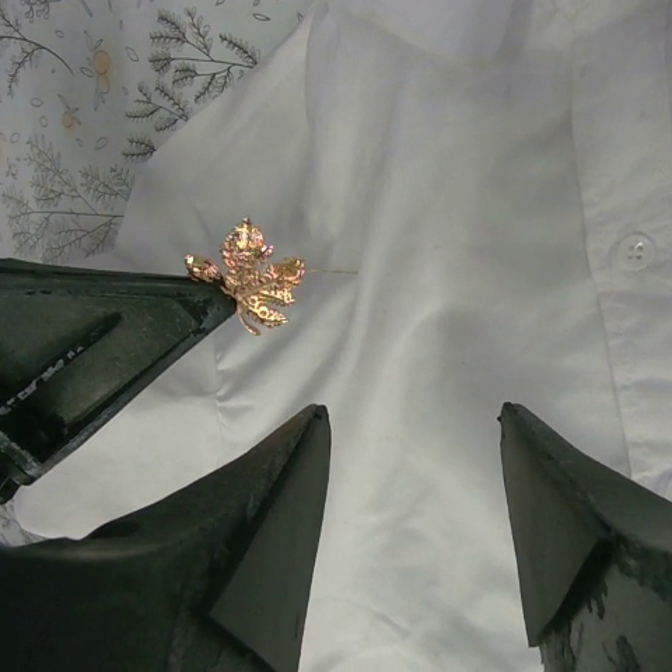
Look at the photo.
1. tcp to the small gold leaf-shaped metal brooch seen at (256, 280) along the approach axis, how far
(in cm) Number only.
7.2
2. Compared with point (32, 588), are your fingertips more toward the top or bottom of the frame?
top
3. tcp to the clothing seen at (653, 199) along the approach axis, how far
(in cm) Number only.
6.9
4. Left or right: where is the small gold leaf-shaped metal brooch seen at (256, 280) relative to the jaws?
left
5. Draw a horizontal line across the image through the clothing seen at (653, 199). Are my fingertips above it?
no
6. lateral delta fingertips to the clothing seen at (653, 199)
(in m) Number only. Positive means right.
0.072
